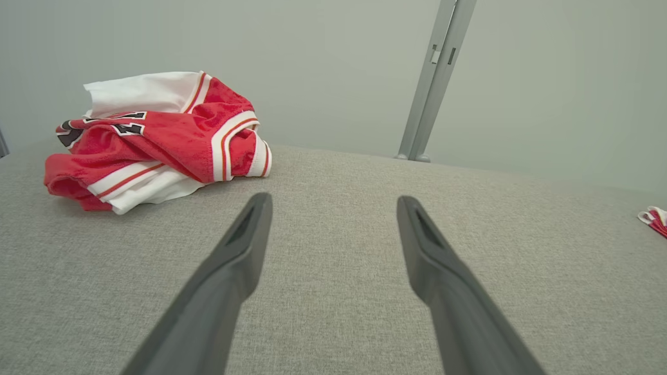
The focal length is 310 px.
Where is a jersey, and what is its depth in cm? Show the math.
Location: (164, 141)
Endpoints: (45, 164), (253, 110)
Span in the image = sqrt((253 - 45)^2 + (164 - 110)^2) = 215 px
True span ≈ 19.6 cm
Distance = focal length * true span / span in the image = 310 * 19.6 / 215 = 28.3 cm
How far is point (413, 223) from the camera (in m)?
0.098
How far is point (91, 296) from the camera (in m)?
0.199
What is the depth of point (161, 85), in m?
0.324
